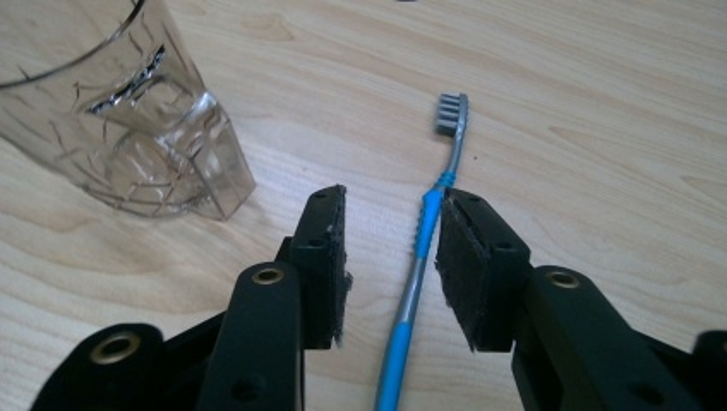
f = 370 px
The spot at x=489, y=326 lies at roughly 77 mm from the camera.
From the spot at x=156, y=259 to the spot at x=299, y=281 it is 144 mm.
Relative to the camera, the spot at x=156, y=259 sits at a depth of 183 mm.
In this image, the depth of the spot at x=700, y=250 is roughly 190 mm.
When the spot at x=299, y=281 and the spot at x=503, y=127 are compared by distance to the camera, the closer is the spot at x=299, y=281.
The real-world distance between the spot at x=393, y=113 and the spot at x=470, y=23 is approximately 97 mm.
